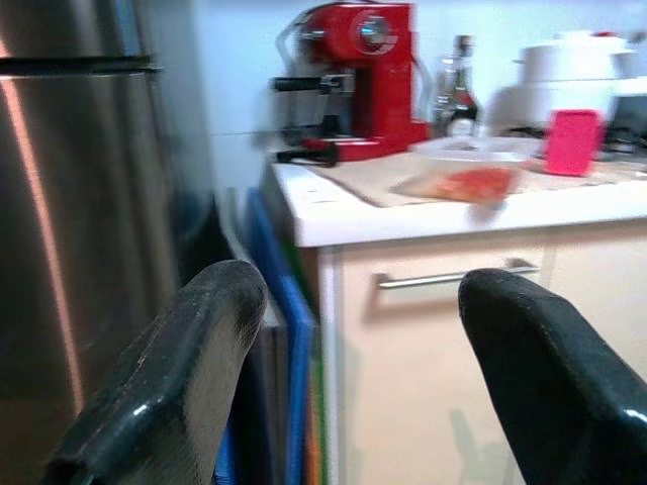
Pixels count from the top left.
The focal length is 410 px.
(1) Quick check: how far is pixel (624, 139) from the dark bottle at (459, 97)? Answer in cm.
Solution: I get 32.9 centimeters.
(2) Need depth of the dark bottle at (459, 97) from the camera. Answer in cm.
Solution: The dark bottle at (459, 97) sits about 90.9 centimeters away.
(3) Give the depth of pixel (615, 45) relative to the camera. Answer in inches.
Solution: Close to 33.4 inches.
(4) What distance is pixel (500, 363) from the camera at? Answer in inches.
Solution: Somewhere near 3.3 inches.
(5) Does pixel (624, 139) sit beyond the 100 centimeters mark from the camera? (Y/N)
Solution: N.
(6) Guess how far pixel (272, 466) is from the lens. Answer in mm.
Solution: I'd estimate 485 millimeters.
